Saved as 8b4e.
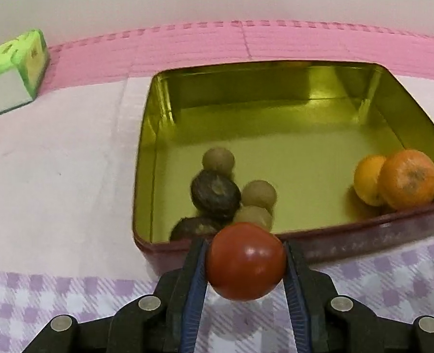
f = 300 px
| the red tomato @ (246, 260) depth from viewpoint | 0.10 meters. |
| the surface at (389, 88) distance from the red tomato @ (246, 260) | 0.25 meters. |
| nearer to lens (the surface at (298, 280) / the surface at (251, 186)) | The surface at (298, 280). |
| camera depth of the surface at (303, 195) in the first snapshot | 0.22 meters. |
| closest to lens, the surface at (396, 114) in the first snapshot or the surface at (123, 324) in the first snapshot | The surface at (123, 324) in the first snapshot. |
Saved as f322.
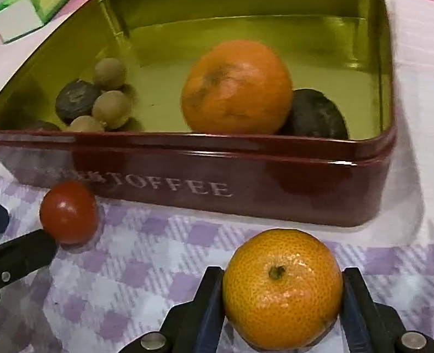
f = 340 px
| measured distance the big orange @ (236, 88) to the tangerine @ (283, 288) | 0.06 meters. |
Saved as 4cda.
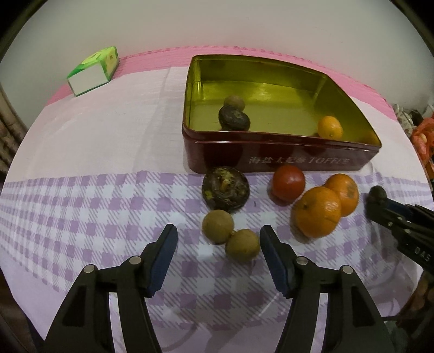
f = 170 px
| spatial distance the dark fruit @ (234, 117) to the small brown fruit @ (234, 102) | 0.03 meters. |
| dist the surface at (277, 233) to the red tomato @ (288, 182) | 0.04 meters. |
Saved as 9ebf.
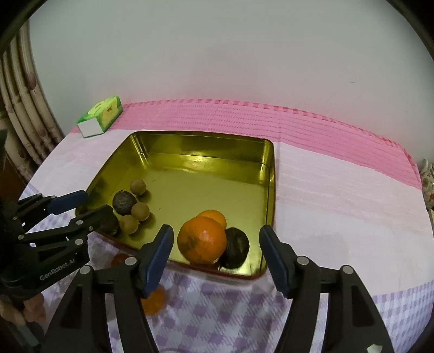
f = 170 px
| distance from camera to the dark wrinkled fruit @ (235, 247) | 0.14 meters. |
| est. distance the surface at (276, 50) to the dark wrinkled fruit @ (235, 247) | 0.40 meters. |
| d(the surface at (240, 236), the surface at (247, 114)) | 0.30 meters. |
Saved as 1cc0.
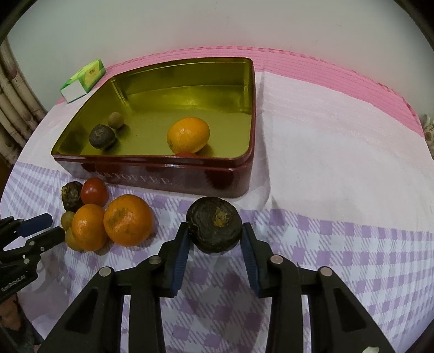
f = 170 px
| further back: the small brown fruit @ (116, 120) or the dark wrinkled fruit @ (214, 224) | The small brown fruit. |
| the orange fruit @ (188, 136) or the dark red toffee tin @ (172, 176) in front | The dark red toffee tin. |
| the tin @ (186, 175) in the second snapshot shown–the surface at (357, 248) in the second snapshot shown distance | 0.08 meters. |
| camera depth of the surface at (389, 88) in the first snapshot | 0.25 meters. |
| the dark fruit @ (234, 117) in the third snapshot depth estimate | 0.16 meters. |
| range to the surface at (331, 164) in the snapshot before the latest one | 0.25 meters. |
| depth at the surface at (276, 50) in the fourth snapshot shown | 0.27 meters. |
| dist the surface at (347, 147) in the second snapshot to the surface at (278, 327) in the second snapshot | 0.06 meters. |
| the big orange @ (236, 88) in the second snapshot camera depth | 0.11 meters. |
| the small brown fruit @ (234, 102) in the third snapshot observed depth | 0.18 meters. |
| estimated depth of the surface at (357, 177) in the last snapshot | 0.14 meters. |
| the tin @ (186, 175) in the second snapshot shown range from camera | 0.13 meters. |
